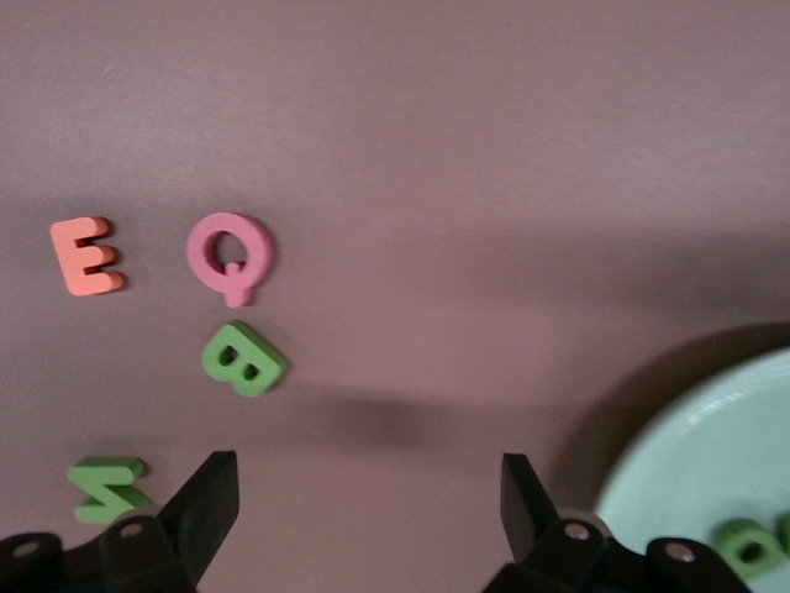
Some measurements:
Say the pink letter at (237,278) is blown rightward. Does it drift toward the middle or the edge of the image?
the middle

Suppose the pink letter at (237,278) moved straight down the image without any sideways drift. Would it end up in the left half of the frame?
yes

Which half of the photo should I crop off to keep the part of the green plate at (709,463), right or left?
left

